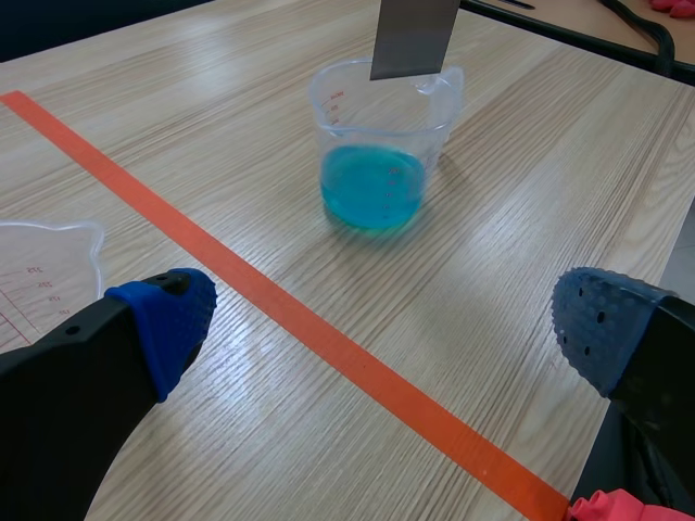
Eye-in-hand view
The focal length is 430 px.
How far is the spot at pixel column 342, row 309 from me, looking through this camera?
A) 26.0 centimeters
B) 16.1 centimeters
A)
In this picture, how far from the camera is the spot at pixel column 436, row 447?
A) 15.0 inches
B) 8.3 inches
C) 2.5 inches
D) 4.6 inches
B)
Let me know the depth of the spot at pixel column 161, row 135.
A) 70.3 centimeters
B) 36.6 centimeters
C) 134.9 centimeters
B)
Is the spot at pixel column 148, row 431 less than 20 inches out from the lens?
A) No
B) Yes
B)
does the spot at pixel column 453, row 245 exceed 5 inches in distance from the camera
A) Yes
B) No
A)
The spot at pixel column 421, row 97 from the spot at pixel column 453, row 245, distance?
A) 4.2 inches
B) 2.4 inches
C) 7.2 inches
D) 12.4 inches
A)
